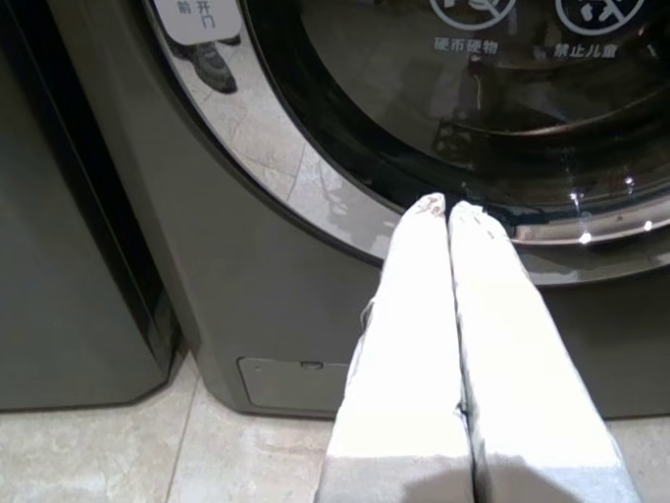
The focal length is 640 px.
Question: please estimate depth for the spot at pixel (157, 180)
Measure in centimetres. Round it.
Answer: roughly 50 cm

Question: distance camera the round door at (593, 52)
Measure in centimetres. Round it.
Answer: roughly 39 cm

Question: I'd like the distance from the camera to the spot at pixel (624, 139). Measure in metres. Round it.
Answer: roughly 0.44 m

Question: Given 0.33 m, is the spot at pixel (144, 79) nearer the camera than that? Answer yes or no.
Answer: no

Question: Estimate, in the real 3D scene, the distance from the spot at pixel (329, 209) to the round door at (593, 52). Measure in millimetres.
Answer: roughly 210 mm

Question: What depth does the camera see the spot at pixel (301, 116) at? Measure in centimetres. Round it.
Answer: roughly 43 cm

